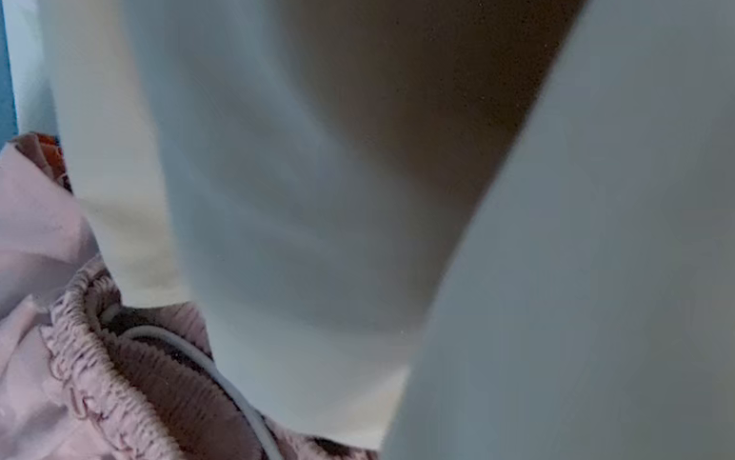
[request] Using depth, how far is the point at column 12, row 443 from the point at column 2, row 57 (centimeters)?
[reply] ~19.1 centimeters
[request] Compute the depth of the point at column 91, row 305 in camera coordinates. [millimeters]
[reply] ~291 millimeters
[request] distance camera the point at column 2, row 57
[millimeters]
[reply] ~410 millimeters
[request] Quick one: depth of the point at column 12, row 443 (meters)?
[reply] ~0.350 meters
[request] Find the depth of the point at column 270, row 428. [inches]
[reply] ~11.2 inches
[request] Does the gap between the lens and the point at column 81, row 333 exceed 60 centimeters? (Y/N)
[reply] N
